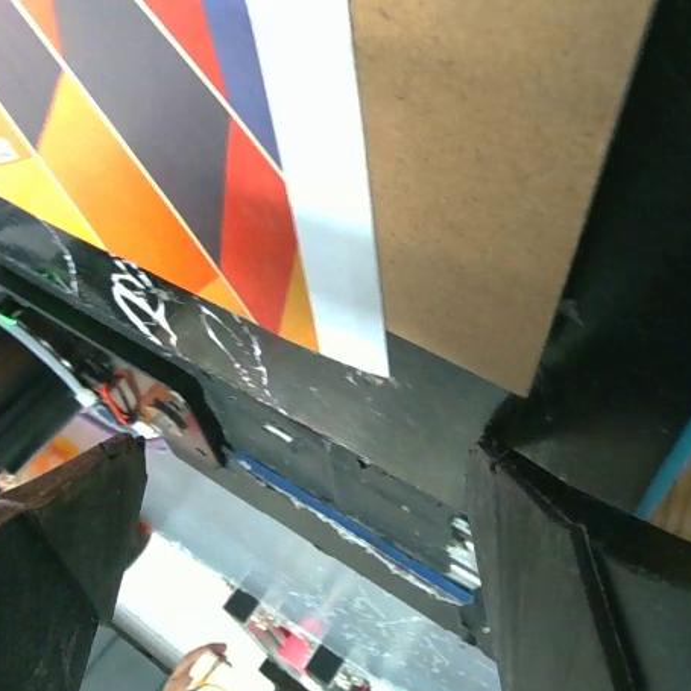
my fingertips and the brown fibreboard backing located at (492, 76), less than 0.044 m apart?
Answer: no
